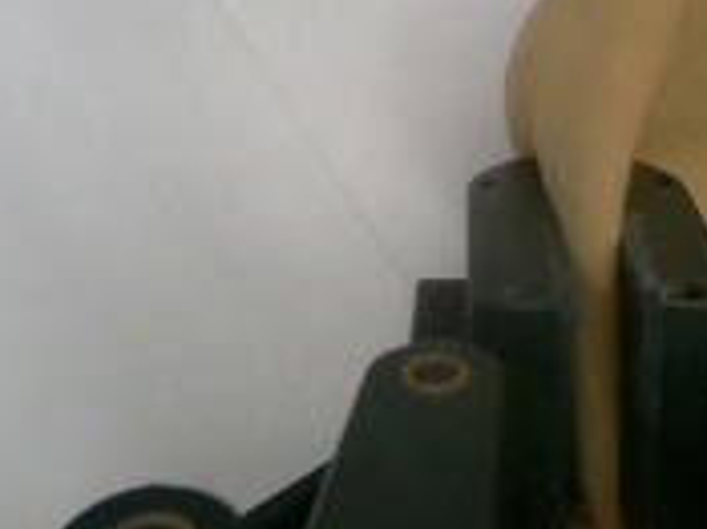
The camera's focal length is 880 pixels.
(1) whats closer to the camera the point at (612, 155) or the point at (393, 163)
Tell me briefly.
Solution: The nearer one is the point at (612, 155).
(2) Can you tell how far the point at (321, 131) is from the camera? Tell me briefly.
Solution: Estimated at 5.5 inches.
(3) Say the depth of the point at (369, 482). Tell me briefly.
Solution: Approximately 2.4 inches.
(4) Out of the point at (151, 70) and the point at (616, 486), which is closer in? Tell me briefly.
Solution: The point at (616, 486), by the look of it.
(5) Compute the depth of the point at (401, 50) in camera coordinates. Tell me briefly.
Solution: 5.5 inches from the camera.
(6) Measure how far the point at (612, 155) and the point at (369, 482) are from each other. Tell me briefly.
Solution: I get 1.9 inches.
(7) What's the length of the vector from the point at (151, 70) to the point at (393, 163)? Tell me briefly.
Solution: Roughly 1.7 inches.
